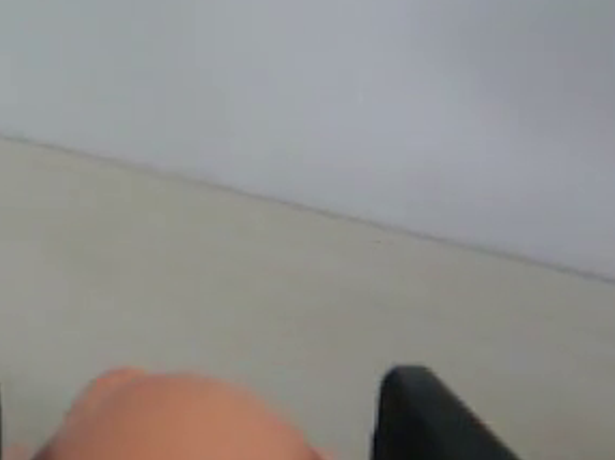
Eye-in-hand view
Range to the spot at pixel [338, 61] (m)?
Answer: 0.477 metres
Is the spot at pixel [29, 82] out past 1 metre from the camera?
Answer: no
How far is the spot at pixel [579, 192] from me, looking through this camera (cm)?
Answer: 43.1 centimetres
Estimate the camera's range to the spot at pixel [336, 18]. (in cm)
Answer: 46.7 centimetres
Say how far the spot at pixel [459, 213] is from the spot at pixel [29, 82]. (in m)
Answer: 0.305 metres
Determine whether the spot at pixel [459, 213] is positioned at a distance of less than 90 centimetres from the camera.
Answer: yes
